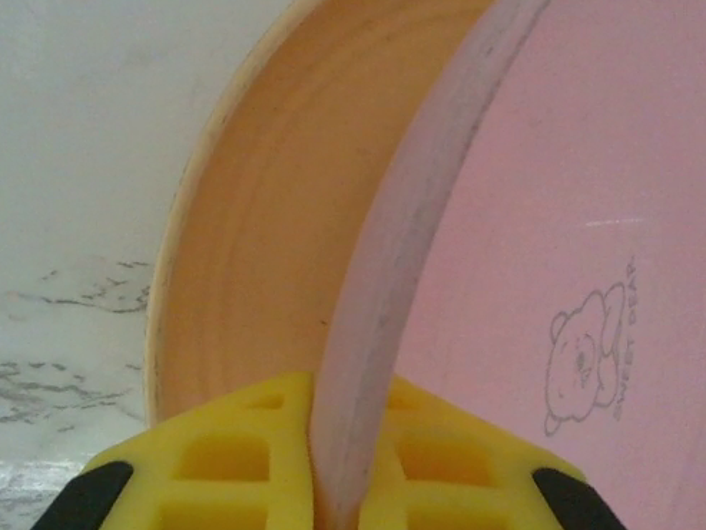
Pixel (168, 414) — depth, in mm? Roughly 127 millimeters.
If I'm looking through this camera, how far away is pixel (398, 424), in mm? Roughly 75 millimeters.
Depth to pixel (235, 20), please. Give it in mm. Roughly 119 millimeters.
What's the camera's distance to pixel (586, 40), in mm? Roughly 115 millimeters.
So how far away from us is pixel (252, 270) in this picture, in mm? Roughly 131 millimeters.
